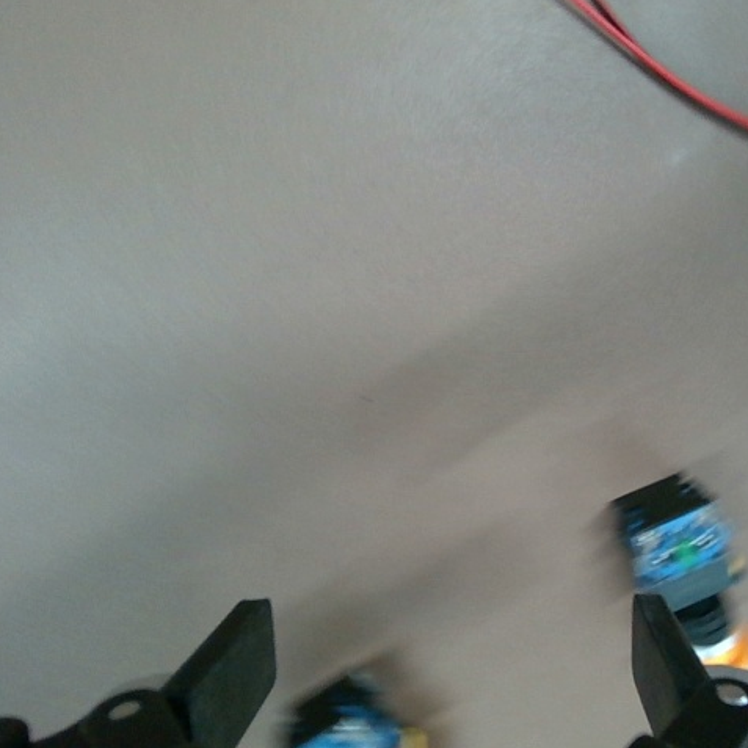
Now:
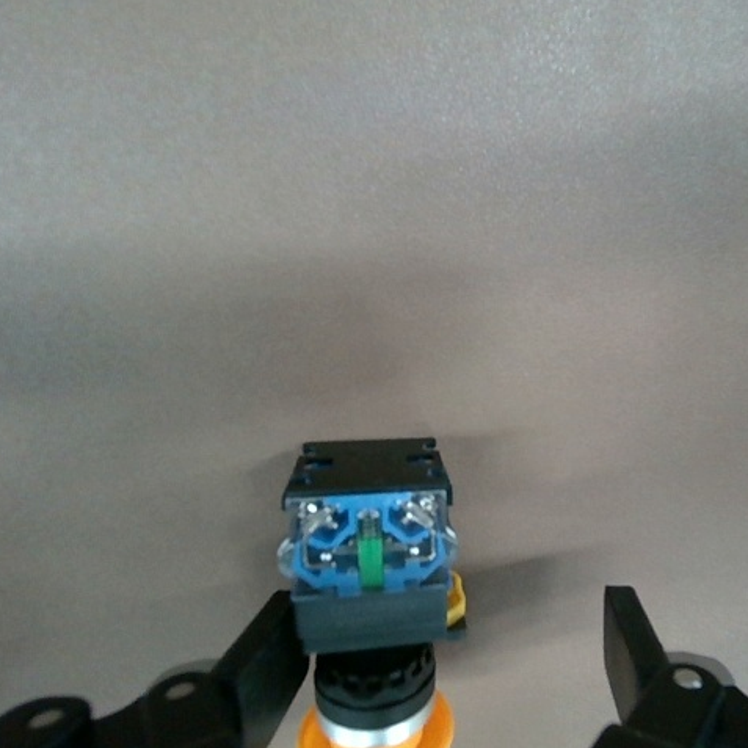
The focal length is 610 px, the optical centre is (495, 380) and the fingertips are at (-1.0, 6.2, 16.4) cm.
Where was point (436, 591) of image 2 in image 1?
[721, 560]
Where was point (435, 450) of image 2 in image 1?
[687, 480]
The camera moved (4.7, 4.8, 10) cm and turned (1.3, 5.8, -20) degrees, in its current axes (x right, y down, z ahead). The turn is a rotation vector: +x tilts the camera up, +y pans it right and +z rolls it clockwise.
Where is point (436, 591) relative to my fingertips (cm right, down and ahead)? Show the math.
In image 1: (721, 560)
Lens distortion: small
Corrected for the turn = (721, 560) rotated by (-1.3, -5.8, 20) degrees = (581, 625)
Shift in x = 581 - 436 = 145 px
Pixels from centre = 581 - 495 = 86 px
Depth = (focal length * move right - pixels from centre * move ahead) / shift = (610 * 4.7 - 86 * 10) / 145 = (2867 - 860) / 145 = 2007 / 145 = 13.8 cm
Right of the camera = (x - centre x) * depth / focal length = (436 - 495) * 13.8 / 610 = -1.3 cm
Down from the camera = (y - centre y) * depth / focal length = (591 - 380) * 13.8 / 610 = 4.8 cm
Offset = (right, down, depth) - fingertips = (-1.3, 4.8, 13.8) - (-1.0, 6.2, 16.4) = (-0.3, -1.4, -2.6) cm
Would the fingertips close on that exact spot? maybe
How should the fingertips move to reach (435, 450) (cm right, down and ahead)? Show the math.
In image 1: (687, 480)
Lens distortion: small
Corrected for the turn = (687, 480) rotated by (-1.3, -5.8, 20) degrees = (576, 540)
Shift in x = 576 - 435 = 141 px
Pixels from centre = 576 - 495 = 81 px
Depth = (focal length * move right - pixels from centre * move ahead) / shift = (610 * 4.7 - 81 * 10) / 141 = (2867 - 810) / 141 = 2057 / 141 = 14.6 cm
Right of the camera = (x - centre x) * depth / focal length = (435 - 495) * 14.6 / 610 = -1.4 cm
Down from the camera = (y - centre y) * depth / focal length = (450 - 380) * 14.6 / 610 = 1.7 cm
Offset = (right, down, depth) - fingertips = (-1.4, 1.7, 14.6) - (-1.0, 6.2, 16.4) = (-0.4, -4.5, -1.8) cm
Would the fingertips close on that exact spot? no
